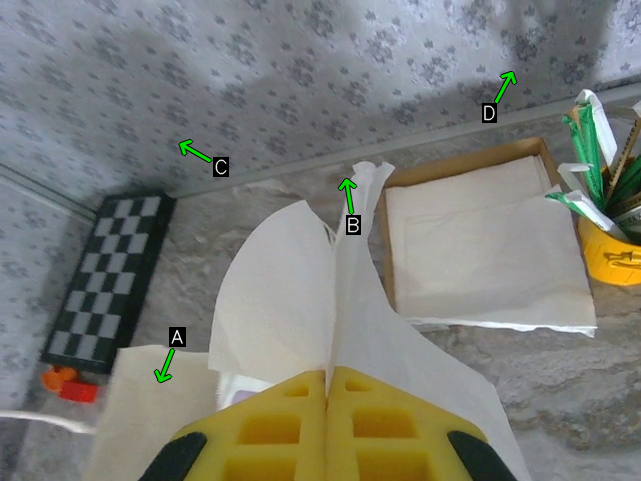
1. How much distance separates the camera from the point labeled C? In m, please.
approximately 0.710 meters
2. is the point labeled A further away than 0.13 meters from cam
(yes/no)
yes
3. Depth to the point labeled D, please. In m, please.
approximately 0.532 meters
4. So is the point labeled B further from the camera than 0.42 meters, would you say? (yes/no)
yes
